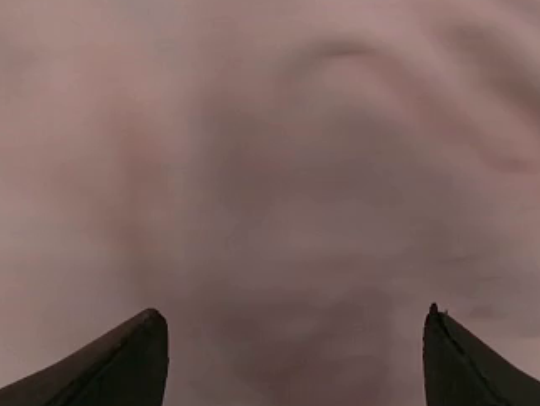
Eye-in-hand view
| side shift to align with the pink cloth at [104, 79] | left by 49 millimeters |
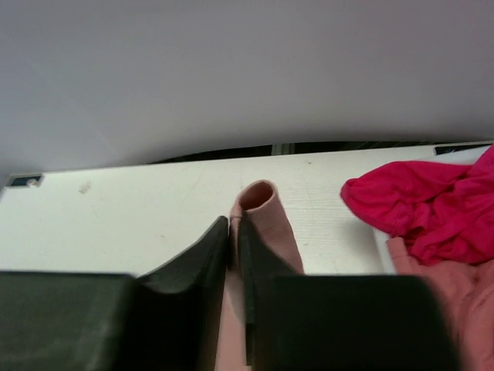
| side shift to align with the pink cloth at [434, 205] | right by 246 millimeters |
